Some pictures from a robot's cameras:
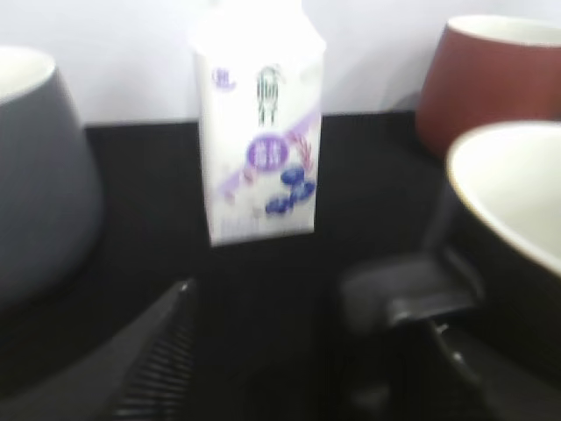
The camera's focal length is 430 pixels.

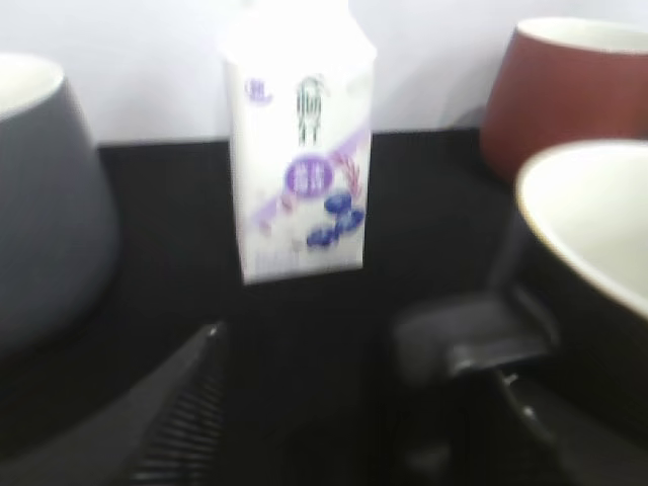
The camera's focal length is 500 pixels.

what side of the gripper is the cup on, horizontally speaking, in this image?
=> left
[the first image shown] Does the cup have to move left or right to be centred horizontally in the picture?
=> right
